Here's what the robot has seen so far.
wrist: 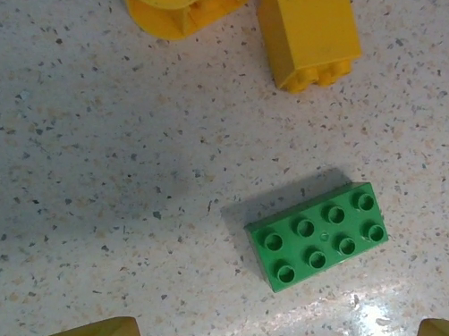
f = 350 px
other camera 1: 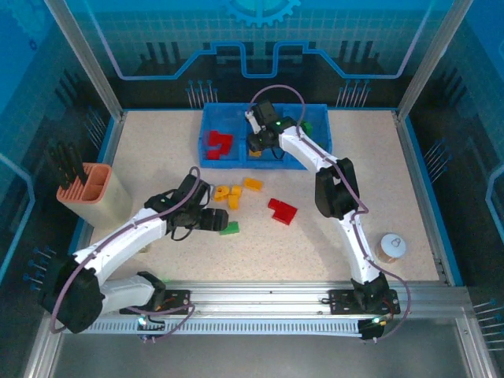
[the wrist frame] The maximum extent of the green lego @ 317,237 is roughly 64 millimetres.
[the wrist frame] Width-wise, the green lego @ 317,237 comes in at 33 millimetres.
